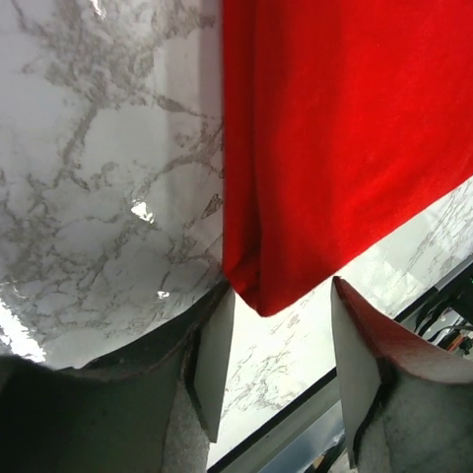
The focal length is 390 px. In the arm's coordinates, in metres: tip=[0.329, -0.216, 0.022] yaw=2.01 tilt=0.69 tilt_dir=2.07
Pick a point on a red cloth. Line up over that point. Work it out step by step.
Red cloth: at (365, 105)
Going straight down, the gripper lands at: (257, 263)
Offset right in the picture ≈ 0.030 m
Offset up in the picture ≈ 0.066 m
Picture right, in the arm's axes = (cos(yaw), sin(yaw)) = (cos(2.01), sin(2.01)) = (-0.425, 0.905)
Picture up, in the arm's axes = (-sin(yaw), cos(yaw)) = (-0.905, -0.425)
Move = offset right * picture right + offset up * picture up = 0.030 * (-0.425, 0.905) + 0.066 * (-0.905, -0.425) = (-0.072, -0.001) m
Target = tip + move = (0.329, -0.216) + (-0.072, -0.001) = (0.257, -0.217) m
Length of the move = sqrt((-0.072)^2 + (-0.001)^2) = 0.072 m
Lined up before the move (within 0.02 m)? 0.072 >= 0.02, so no
